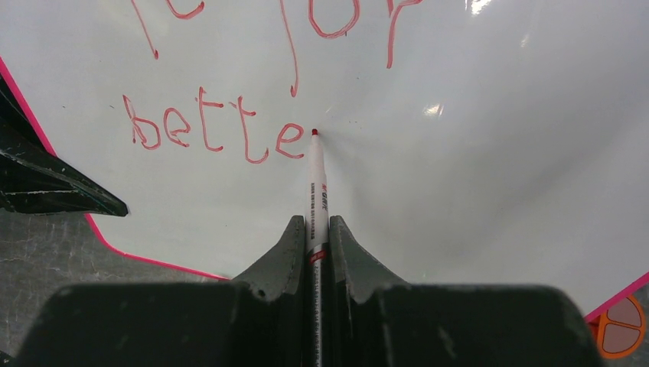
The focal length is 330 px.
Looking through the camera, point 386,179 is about 7.7 in away.
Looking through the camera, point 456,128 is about 6.5 in away.
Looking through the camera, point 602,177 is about 6.6 in away.
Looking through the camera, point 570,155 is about 6.4 in away.
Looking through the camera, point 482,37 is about 5.4 in away.
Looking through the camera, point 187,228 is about 10.6 in away.
